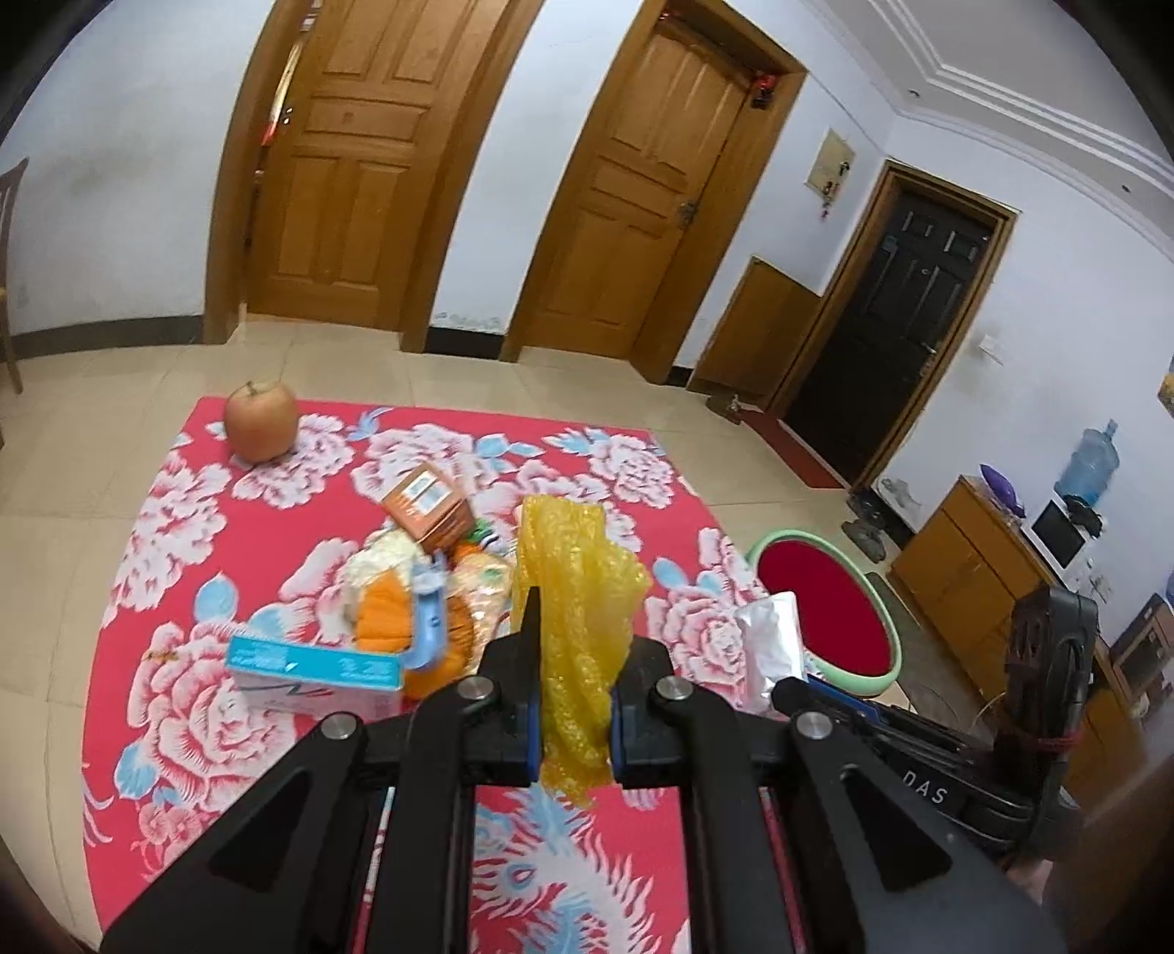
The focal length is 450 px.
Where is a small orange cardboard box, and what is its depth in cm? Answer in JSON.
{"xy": [430, 505], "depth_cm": 27.5}
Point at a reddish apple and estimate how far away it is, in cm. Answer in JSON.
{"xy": [261, 422], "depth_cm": 28.5}
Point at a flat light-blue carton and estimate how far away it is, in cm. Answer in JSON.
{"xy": [316, 672], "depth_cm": 16.8}
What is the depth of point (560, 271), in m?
2.029
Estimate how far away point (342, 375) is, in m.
1.454
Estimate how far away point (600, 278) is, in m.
2.150
